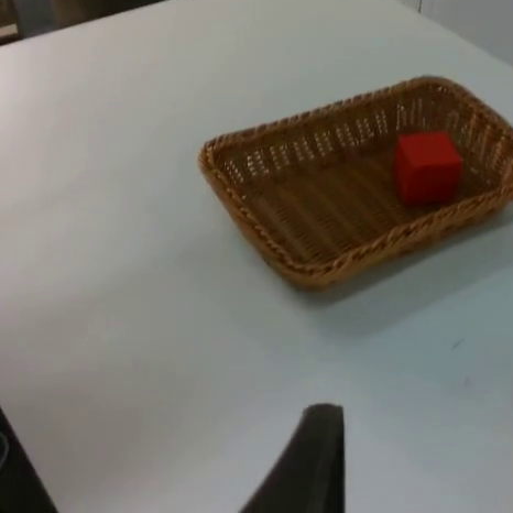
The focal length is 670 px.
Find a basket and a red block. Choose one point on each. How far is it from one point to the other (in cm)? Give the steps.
Basket: at (304, 182), depth: about 65.4 cm
Red block: at (426, 161), depth: about 60.3 cm
Offset across the image: about 11.4 cm
Depth offset = 65.4 - 60.3 = 5.1 cm
Distance = sqrt(offset across the image^2 + depth offset^2) = sqrt(11.4^2 + 5.1^2) = 12.5 cm
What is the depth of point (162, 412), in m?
0.488
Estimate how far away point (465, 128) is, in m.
0.693
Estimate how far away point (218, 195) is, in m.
0.558
